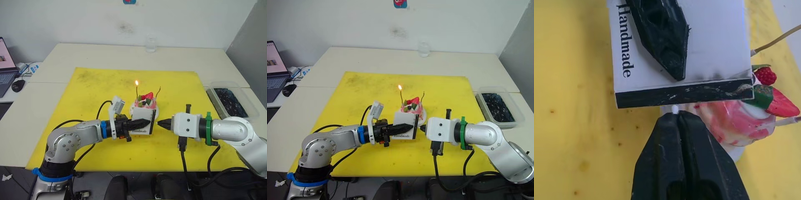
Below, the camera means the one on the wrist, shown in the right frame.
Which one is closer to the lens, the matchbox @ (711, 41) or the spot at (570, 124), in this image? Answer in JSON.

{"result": "matchbox @ (711, 41)"}

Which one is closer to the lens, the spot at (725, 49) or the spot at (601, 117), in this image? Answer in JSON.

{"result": "spot at (725, 49)"}

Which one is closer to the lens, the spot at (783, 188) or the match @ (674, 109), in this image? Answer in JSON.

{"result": "match @ (674, 109)"}

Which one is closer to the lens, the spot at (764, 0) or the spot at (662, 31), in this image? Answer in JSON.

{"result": "spot at (662, 31)"}

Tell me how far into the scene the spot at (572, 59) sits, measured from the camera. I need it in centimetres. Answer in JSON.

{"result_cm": 18.7}

